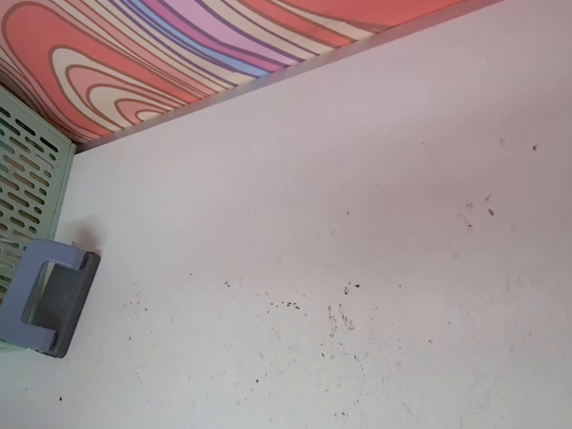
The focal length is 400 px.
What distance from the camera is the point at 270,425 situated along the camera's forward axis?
28.3cm

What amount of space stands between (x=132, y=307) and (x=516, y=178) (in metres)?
0.352

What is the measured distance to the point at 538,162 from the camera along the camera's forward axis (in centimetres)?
29.9

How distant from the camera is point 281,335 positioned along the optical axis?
311mm

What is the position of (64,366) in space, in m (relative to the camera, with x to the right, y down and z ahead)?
(-0.227, 0.146, 0.386)

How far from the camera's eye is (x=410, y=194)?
0.326 metres

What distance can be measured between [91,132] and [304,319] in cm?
42.6

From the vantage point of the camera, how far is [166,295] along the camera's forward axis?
1.229 feet

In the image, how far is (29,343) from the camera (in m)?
0.373

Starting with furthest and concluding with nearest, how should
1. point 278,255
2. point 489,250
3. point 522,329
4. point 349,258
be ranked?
point 278,255, point 349,258, point 489,250, point 522,329

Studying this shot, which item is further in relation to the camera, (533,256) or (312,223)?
(312,223)

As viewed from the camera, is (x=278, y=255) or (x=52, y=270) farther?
(x=52, y=270)

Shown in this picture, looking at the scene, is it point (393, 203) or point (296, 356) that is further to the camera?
point (393, 203)

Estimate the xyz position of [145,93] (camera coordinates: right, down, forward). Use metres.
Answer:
(-0.178, -0.140, 0.506)

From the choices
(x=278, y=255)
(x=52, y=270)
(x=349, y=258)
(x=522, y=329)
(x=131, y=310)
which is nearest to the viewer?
(x=522, y=329)

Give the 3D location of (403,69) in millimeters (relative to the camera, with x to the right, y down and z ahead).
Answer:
(109, -125, 387)

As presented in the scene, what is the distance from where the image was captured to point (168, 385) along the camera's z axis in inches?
13.00

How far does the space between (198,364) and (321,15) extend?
13.41 inches

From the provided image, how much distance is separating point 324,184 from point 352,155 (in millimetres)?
35

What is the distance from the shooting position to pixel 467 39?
0.373 meters

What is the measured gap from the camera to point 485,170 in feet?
1.023

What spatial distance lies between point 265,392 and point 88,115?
1.406 feet

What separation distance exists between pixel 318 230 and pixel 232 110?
0.187 metres
